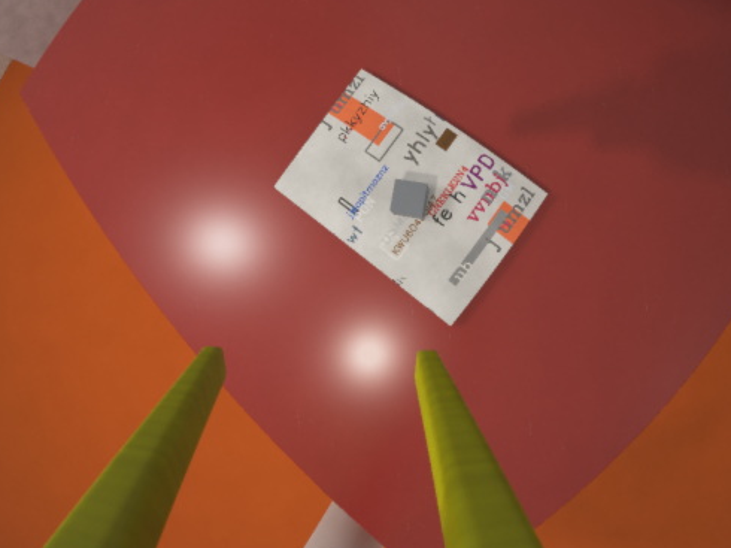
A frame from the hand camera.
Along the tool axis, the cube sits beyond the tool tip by 26.0 centimetres.
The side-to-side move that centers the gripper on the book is 6.6 centimetres right.
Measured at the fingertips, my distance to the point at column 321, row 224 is 31.6 centimetres.
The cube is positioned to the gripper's right.
